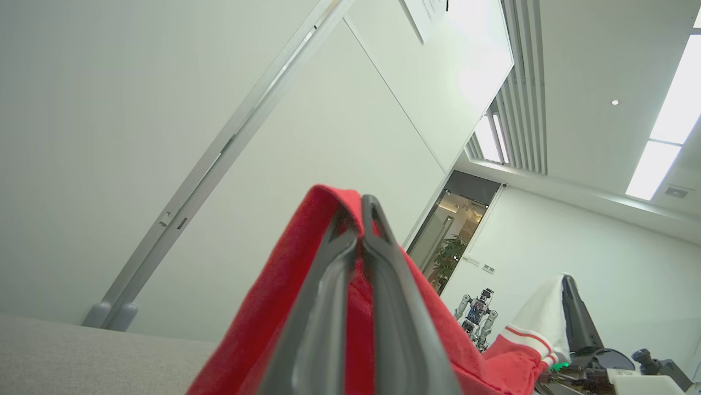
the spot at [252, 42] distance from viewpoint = 0.653 meters.
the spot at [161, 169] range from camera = 0.598 meters.
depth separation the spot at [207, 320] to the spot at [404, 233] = 0.510 meters.
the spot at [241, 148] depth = 0.700 meters.
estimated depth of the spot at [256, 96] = 0.692 meters.
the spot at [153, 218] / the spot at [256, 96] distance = 0.382 meters.
